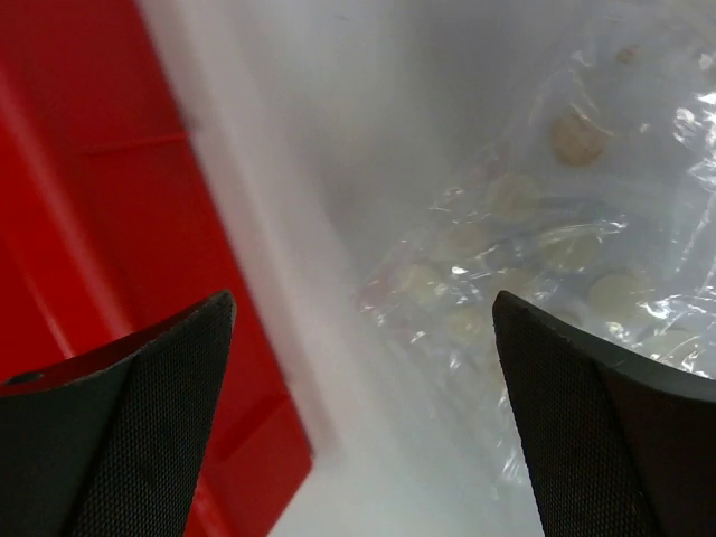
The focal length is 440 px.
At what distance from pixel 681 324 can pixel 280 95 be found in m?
0.178

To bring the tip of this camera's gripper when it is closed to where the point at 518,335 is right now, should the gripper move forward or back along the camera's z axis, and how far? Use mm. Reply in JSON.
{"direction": "back", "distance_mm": 21}

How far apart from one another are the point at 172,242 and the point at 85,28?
0.291 feet

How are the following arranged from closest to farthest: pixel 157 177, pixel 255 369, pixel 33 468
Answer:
pixel 33 468, pixel 157 177, pixel 255 369

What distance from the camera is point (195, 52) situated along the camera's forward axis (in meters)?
0.197

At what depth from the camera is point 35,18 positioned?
0.503ft

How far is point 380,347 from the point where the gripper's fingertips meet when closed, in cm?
6.7

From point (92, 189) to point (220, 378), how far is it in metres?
0.086

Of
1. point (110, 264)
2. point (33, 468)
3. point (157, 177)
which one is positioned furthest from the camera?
point (157, 177)

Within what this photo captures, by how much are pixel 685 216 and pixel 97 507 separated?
17.5cm

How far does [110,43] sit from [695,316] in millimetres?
246

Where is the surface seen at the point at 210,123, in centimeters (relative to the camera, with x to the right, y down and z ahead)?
(-6.9, -6.3, 20.4)

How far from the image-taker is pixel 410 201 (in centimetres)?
17.6

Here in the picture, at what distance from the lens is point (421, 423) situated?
8.46 inches

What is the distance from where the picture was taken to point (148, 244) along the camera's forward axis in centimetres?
17.8

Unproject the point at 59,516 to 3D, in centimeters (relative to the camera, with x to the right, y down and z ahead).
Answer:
(-5.0, 4.4, 7.1)

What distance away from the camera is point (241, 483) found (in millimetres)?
199

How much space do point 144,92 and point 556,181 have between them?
173mm

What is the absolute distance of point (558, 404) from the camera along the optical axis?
0.327ft

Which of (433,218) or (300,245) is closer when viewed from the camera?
(433,218)

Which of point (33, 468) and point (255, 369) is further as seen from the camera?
point (255, 369)

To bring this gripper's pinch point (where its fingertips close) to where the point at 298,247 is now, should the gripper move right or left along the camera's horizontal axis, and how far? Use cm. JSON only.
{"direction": "left", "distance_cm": 2.8}

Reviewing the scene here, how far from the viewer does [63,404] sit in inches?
2.64

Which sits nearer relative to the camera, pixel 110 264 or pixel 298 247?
pixel 110 264

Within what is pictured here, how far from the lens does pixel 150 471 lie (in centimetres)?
9.3

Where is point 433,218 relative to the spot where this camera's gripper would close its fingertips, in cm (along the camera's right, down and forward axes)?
(3.2, -3.2, 2.5)

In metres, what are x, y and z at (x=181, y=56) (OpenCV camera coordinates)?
(-0.081, -0.092, 0.199)
